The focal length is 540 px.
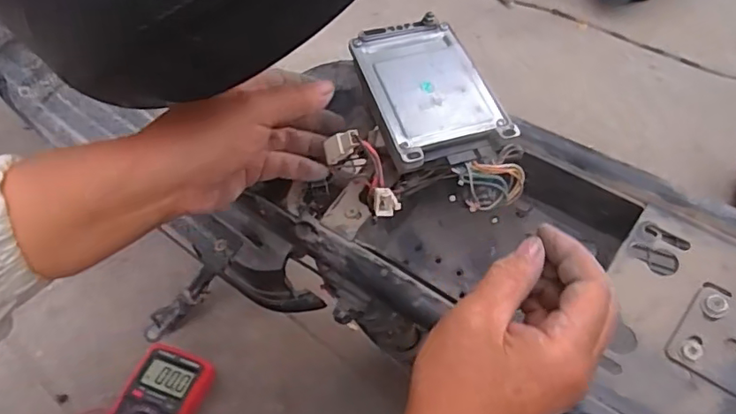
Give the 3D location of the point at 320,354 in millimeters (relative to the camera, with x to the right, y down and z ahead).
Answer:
(-69, 214, 800)

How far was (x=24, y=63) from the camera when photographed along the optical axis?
31.42 inches

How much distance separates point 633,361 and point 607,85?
3.929ft

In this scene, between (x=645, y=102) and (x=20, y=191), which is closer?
(x=20, y=191)

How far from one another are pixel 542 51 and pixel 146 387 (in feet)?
4.148

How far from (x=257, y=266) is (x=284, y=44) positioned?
41.6 centimetres

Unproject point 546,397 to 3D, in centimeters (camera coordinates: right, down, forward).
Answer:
(8.1, 8.6, 24.5)

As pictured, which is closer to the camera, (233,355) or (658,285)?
(658,285)

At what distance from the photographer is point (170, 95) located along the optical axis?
0.785 ft

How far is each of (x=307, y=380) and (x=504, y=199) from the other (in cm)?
52.5

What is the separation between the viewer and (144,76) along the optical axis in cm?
22.8

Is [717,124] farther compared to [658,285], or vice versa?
[717,124]

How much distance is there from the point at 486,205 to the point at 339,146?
0.111m

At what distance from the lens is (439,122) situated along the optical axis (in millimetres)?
354

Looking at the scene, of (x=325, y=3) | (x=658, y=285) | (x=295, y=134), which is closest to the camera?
(x=325, y=3)

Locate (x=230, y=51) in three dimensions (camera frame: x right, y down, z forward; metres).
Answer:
(-0.054, -0.061, 0.214)

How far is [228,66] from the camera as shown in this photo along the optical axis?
22.4cm

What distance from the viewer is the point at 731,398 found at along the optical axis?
284 mm

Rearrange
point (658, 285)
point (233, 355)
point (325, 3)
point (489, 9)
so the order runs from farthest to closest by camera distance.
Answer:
point (489, 9), point (233, 355), point (658, 285), point (325, 3)

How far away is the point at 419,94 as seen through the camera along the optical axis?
1.201 ft

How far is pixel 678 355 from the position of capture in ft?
0.972

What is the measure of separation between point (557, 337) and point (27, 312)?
863mm

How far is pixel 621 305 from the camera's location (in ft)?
1.055
